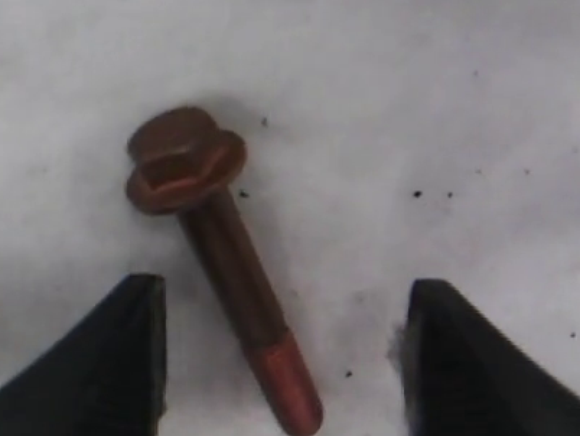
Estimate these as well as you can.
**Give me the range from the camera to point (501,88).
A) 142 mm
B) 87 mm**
A

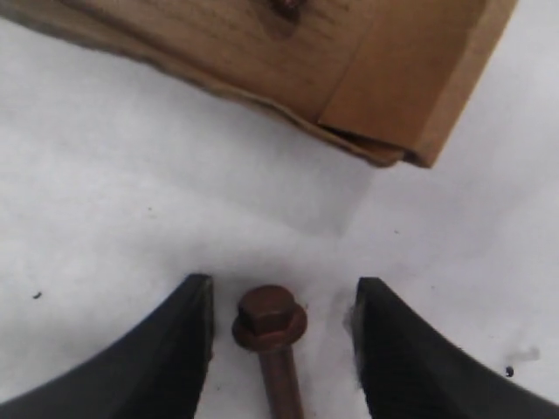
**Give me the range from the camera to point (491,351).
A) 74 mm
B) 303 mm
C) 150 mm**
C

